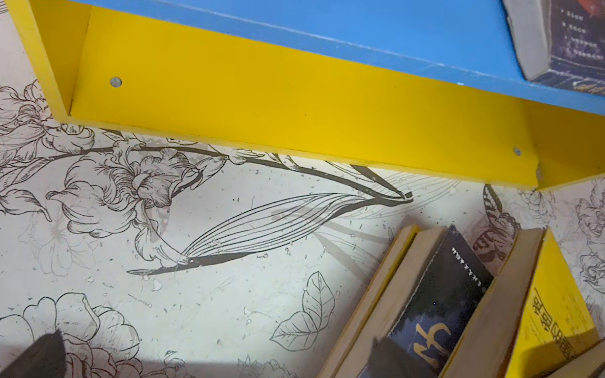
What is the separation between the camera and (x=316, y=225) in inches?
12.39

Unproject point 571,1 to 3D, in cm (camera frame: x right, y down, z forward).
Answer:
(15.9, -10.9, 24.9)

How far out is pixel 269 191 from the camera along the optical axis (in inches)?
11.94

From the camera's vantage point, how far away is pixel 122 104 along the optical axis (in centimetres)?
24.9

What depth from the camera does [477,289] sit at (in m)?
0.320

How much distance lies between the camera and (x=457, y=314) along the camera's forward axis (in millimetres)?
304

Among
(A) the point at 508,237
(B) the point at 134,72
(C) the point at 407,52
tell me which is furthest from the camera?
(A) the point at 508,237

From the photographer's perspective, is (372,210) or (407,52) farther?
(372,210)

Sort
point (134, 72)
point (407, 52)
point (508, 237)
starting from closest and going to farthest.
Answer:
point (407, 52), point (134, 72), point (508, 237)

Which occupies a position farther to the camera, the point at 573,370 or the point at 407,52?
the point at 573,370

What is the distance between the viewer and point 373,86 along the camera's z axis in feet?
1.238

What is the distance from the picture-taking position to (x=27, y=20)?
0.446 ft

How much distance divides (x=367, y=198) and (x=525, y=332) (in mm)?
137

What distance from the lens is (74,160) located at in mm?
231

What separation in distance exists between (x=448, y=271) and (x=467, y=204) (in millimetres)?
118

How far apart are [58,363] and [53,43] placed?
17.6 centimetres

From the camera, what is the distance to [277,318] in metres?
0.277

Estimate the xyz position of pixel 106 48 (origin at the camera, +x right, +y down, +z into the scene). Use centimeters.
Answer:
(-16.6, -11.3, 25.4)

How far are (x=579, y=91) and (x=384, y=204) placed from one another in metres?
0.152

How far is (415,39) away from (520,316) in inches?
7.68

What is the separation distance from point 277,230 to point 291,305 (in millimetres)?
56

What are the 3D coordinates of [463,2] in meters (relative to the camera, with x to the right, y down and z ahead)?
(0.098, -0.111, 0.239)

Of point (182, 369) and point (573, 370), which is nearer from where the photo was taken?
point (182, 369)
